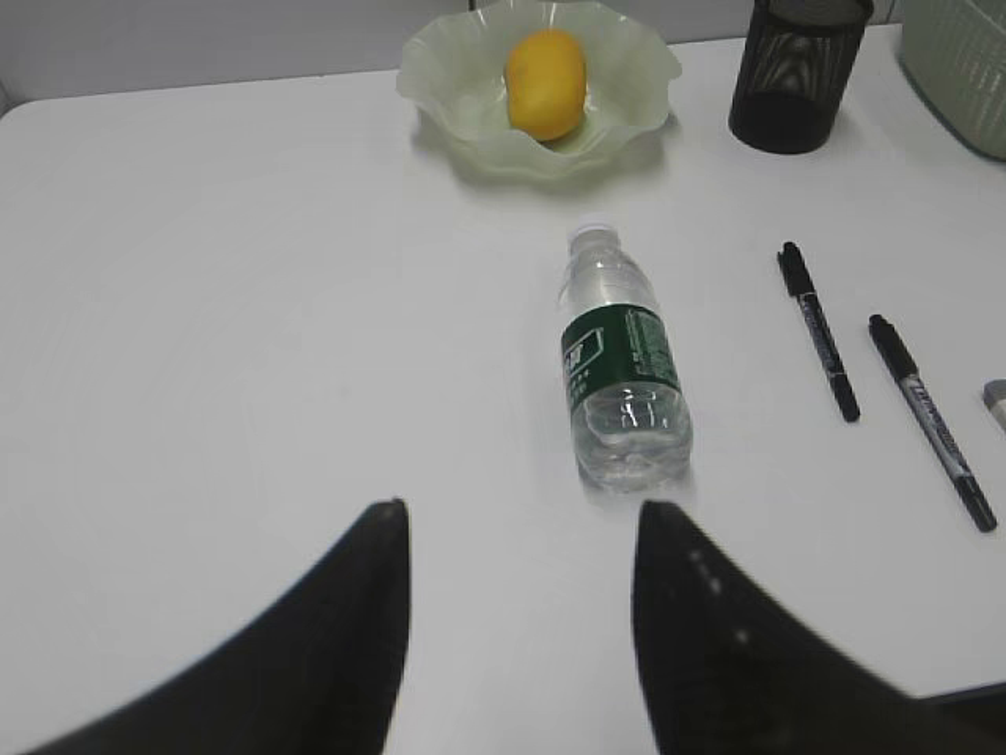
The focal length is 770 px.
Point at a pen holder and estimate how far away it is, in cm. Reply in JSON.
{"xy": [794, 69], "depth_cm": 55.7}
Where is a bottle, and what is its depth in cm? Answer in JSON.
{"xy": [621, 378], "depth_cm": 38.2}
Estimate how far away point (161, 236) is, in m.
0.542
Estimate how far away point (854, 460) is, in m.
0.417
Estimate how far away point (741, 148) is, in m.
0.605
